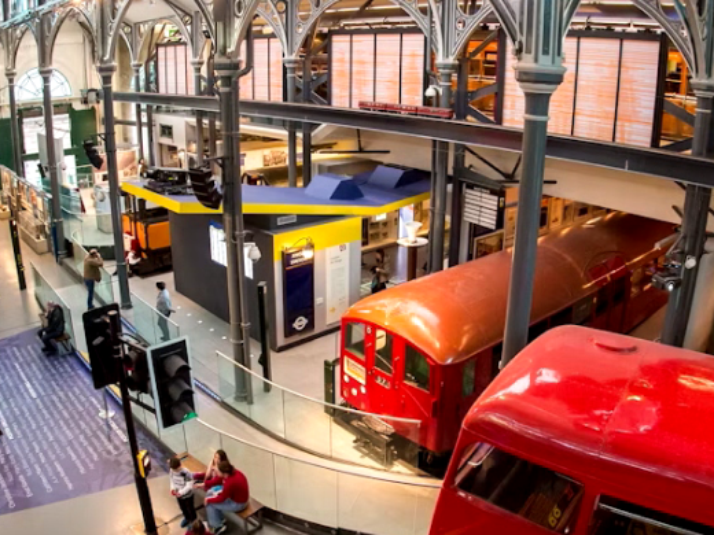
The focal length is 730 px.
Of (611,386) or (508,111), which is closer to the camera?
(611,386)

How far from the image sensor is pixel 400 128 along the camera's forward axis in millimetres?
15827

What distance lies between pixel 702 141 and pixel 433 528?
7386 millimetres

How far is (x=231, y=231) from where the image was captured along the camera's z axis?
41.4ft

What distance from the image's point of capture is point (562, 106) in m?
13.8

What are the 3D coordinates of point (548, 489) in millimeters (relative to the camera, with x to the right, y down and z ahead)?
(1546, 1789, 5851)

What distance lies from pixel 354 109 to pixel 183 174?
427 cm

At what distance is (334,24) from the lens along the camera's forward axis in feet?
80.8

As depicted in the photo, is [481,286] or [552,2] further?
[481,286]

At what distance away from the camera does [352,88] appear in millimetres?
18752

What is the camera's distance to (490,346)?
1095 centimetres

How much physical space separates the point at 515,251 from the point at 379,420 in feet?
11.7

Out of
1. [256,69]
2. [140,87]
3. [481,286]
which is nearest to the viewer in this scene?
[481,286]

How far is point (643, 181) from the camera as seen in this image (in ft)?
45.2

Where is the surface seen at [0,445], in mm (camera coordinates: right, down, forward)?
(-5932, 2961, 12172)

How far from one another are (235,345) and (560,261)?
6107mm

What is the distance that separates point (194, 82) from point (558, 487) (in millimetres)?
24078

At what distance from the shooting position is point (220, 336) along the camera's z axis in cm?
1630

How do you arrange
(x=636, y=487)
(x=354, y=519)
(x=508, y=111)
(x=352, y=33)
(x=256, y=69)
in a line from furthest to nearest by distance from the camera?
(x=256, y=69)
(x=352, y=33)
(x=508, y=111)
(x=354, y=519)
(x=636, y=487)

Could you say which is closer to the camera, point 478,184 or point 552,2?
point 552,2

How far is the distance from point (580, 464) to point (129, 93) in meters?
25.8

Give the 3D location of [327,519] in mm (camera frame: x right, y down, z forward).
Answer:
(-399, 3413, 9856)

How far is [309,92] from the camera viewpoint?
773 inches
